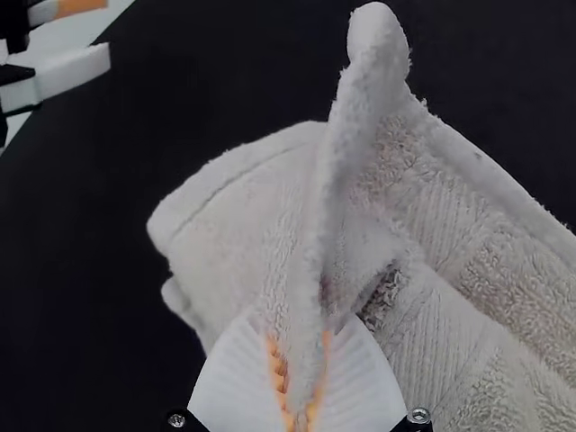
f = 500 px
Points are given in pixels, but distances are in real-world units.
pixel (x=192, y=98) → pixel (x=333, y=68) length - 8.7 centimeters.
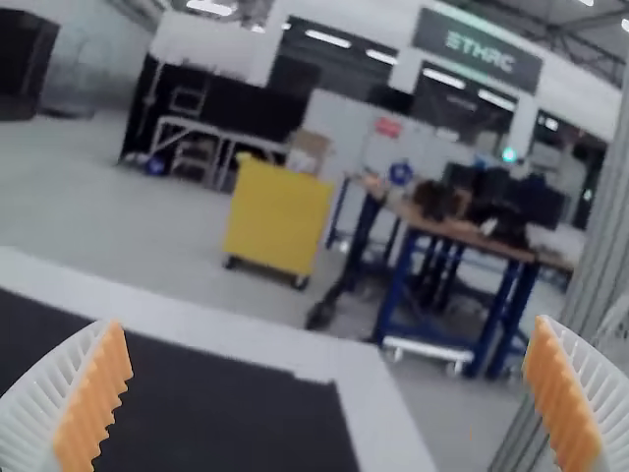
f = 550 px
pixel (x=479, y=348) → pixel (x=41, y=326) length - 344.8 centimeters.
